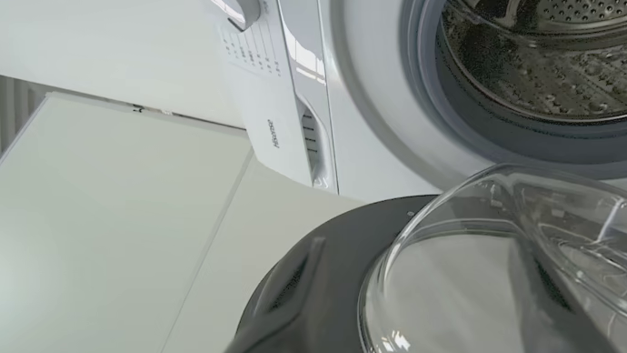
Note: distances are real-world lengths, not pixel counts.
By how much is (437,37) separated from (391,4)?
54mm

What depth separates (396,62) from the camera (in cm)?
45.4

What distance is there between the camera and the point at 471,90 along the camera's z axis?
51.1 centimetres

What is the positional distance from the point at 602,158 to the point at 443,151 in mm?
187

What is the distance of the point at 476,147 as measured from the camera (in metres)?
0.514

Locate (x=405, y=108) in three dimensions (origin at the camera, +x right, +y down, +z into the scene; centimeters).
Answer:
(10.2, -7.6, 50.5)

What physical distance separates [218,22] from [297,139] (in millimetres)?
171

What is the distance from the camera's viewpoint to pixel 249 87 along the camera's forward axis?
562mm

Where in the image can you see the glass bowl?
(482,332)

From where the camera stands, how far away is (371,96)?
1.657ft

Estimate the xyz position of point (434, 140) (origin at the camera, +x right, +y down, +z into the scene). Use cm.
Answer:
(14.3, -4.4, 53.0)

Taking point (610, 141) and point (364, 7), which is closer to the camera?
point (364, 7)

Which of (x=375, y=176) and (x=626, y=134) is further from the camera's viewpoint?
(x=375, y=176)

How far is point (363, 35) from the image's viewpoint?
17.28 inches

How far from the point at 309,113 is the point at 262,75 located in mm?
64

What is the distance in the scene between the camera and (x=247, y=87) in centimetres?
56.3

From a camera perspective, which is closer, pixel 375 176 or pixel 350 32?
pixel 350 32

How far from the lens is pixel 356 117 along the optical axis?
1.692ft
